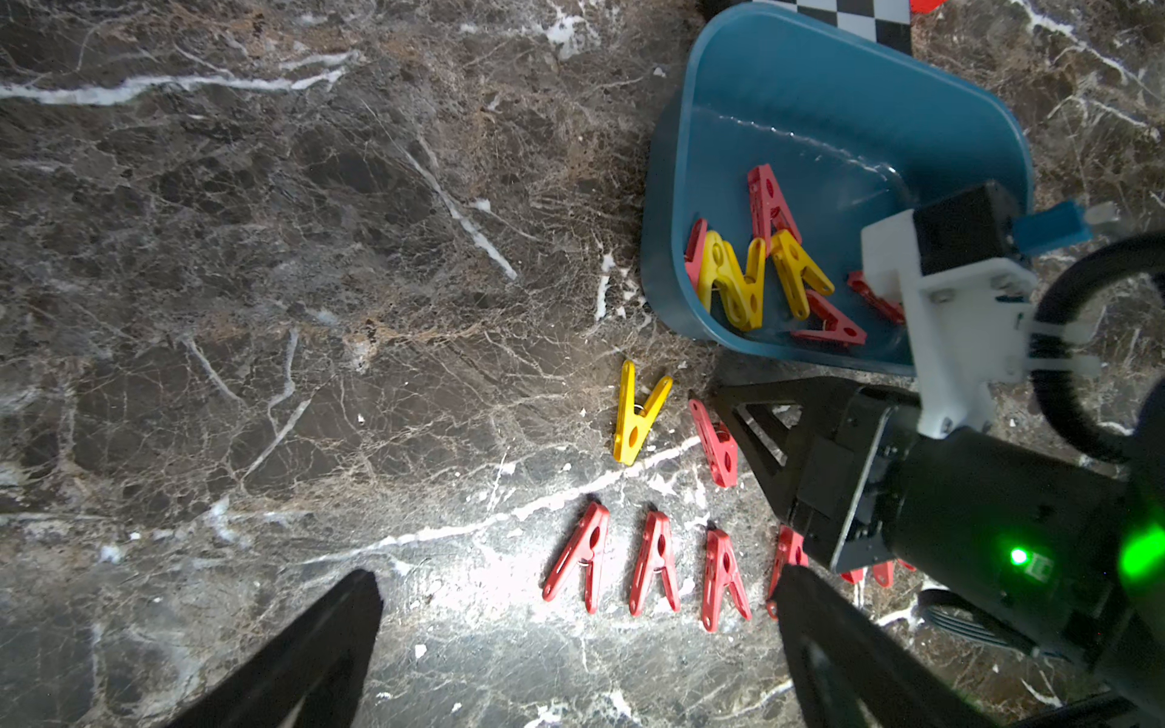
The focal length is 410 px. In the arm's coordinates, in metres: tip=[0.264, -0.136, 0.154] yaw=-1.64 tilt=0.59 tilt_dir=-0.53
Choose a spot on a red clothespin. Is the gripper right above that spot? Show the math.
Red clothespin: pixel (584, 549)
Going straight down, the gripper lands at: (501, 462)
Error right in the picture: about 0.044 m
Error up in the picture: about -0.046 m
Picture right, in the arm's axes = (cos(yaw), sin(yaw)) = (cos(-1.64), sin(-1.64)) = (-0.069, -0.998)
Picture up, in the arm's axes = (-sin(yaw), cos(yaw)) = (0.998, -0.069)
Move = error right * picture right + error up * picture up = 0.044 * (-0.069, -0.998) + (-0.046) * (0.998, -0.069) = (-0.049, -0.041) m
Target = tip + move = (0.264, -0.136) + (-0.049, -0.041) = (0.215, -0.177) m
Length of the move = sqrt((-0.049)^2 + (-0.041)^2) = 0.064 m
Lined up (within 0.02 m)? 0.064 >= 0.02, so no
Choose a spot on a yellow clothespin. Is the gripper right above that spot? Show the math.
Yellow clothespin: pixel (633, 426)
Going straight down, the gripper lands at: (501, 462)
Error right in the picture: about 0.074 m
Error up in the picture: about 0.018 m
Picture right, in the arm's axes = (cos(yaw), sin(yaw)) = (cos(-1.64), sin(-1.64)) = (-0.069, -0.998)
Picture up, in the arm's axes = (-sin(yaw), cos(yaw)) = (0.998, -0.069)
Move = error right * picture right + error up * picture up = 0.074 * (-0.069, -0.998) + 0.018 * (0.998, -0.069) = (0.013, -0.075) m
Target = tip + move = (0.264, -0.136) + (0.013, -0.075) = (0.277, -0.211) m
Length of the move = sqrt(0.013^2 + (-0.075)^2) = 0.076 m
Lined up (within 0.02 m)? 0.076 >= 0.02, so no
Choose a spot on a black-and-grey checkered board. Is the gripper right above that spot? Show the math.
Black-and-grey checkered board: pixel (875, 26)
Going straight down, the gripper lands at: (501, 462)
Error right in the picture: about 0.241 m
Error up in the picture: about 0.262 m
Picture right, in the arm's axes = (cos(yaw), sin(yaw)) = (cos(-1.64), sin(-1.64)) = (-0.069, -0.998)
Picture up, in the arm's axes = (-sin(yaw), cos(yaw)) = (0.998, -0.069)
Move = error right * picture right + error up * picture up = 0.241 * (-0.069, -0.998) + 0.262 * (0.998, -0.069) = (0.245, -0.259) m
Target = tip + move = (0.264, -0.136) + (0.245, -0.259) = (0.509, -0.395) m
Length of the move = sqrt(0.245^2 + (-0.259)^2) = 0.357 m
Lined up (within 0.02 m)? 0.357 >= 0.02, so no
